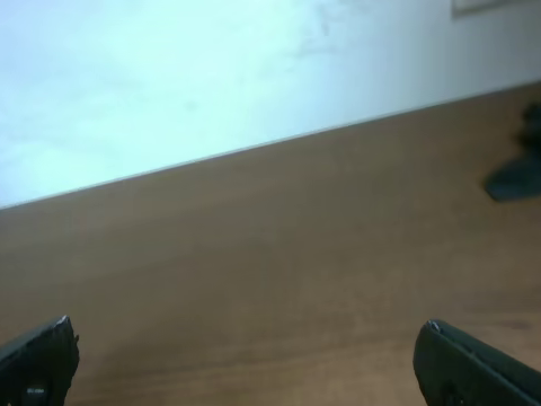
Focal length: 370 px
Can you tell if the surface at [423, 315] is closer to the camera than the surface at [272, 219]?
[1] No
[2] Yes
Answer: [2]
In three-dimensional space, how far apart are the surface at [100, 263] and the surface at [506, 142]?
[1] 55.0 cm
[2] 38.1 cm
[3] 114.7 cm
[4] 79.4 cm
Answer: [1]
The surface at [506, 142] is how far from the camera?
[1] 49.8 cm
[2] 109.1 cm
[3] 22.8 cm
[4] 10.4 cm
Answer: [1]
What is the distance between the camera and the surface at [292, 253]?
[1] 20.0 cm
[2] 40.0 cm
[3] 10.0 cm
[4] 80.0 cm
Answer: [2]
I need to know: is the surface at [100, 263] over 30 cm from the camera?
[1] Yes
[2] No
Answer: [1]
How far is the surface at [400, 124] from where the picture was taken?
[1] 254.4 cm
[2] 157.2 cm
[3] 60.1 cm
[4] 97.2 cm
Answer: [3]
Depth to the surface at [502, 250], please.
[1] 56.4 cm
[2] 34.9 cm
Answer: [2]
